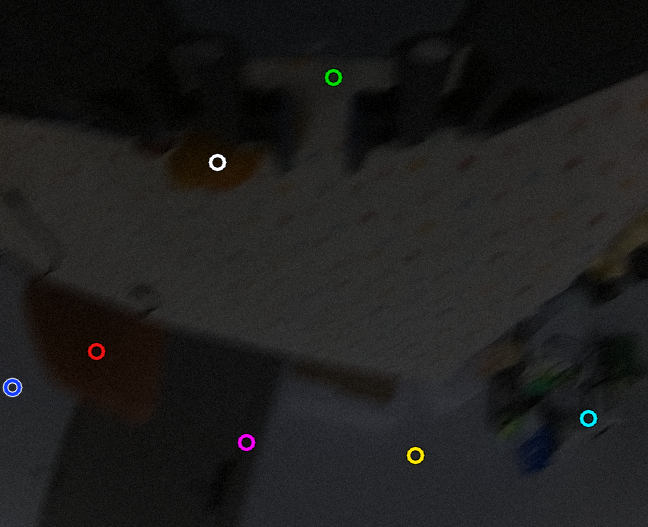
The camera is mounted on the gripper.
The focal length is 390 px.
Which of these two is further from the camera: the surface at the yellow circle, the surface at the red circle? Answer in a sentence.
The more distant is the surface at the yellow circle.

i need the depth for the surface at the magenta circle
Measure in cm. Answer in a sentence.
The surface at the magenta circle sits about 146 cm away.

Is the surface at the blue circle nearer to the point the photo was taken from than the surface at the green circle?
No.

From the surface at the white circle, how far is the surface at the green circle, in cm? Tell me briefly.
Somewhere around 7 cm.

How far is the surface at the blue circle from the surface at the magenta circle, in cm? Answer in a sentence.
The distance is about 97 cm.

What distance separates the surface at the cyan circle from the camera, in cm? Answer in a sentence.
The depth is 134 cm.

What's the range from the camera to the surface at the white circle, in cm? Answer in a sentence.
That's 17 cm.

